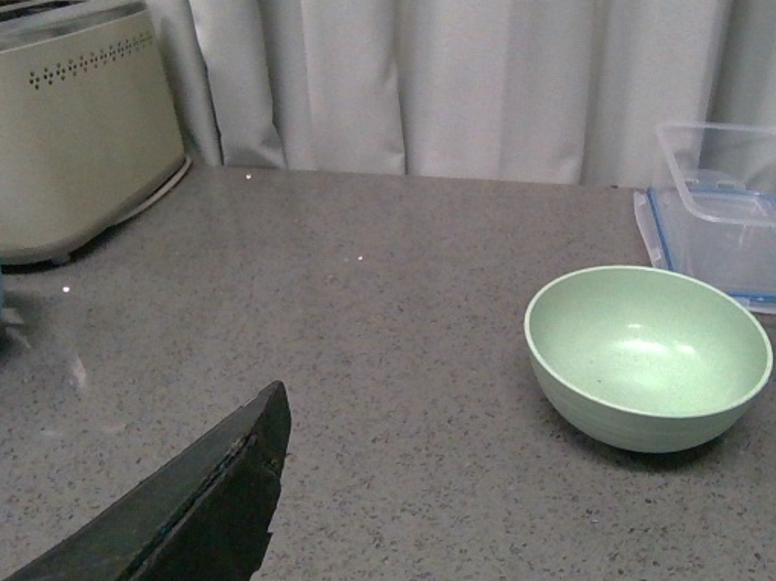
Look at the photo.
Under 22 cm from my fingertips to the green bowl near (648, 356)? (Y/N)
N
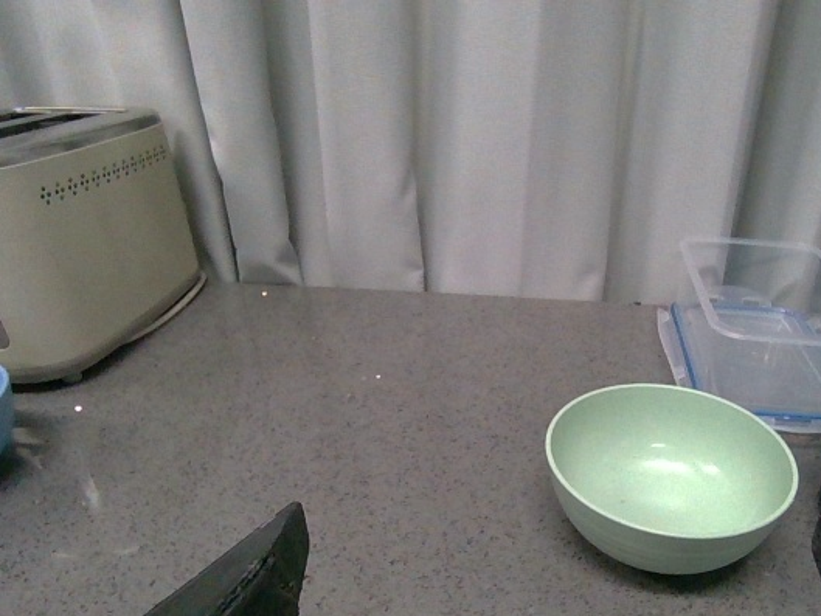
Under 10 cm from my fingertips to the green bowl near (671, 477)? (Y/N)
N
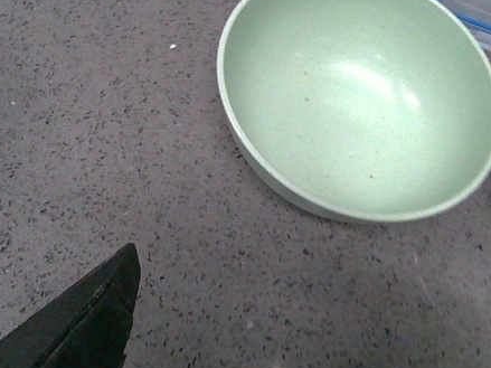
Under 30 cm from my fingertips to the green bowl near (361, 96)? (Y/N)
Y
